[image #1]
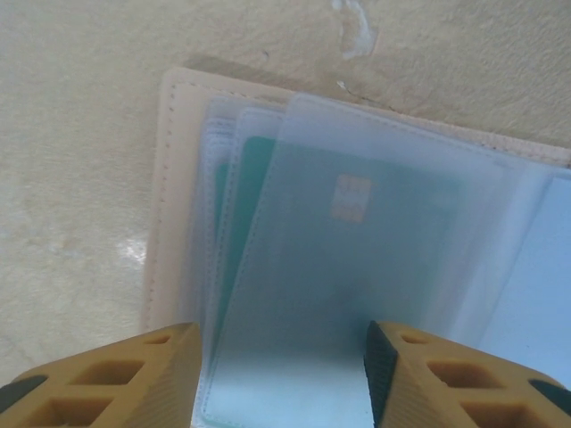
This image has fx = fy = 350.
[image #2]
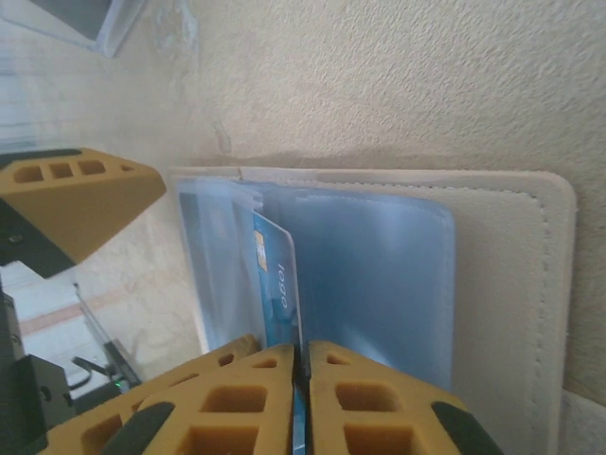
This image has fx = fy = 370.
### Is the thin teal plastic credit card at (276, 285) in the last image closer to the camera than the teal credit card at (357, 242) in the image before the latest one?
no

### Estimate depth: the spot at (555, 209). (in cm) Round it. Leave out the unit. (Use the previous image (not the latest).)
9

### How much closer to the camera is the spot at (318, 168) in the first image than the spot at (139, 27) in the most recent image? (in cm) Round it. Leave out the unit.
9

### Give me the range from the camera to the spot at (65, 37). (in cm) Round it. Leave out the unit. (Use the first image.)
9

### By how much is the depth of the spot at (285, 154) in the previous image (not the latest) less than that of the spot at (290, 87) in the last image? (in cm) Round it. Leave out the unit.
2

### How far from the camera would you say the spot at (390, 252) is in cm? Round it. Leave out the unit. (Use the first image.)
9

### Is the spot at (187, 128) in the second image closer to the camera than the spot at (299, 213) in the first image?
no

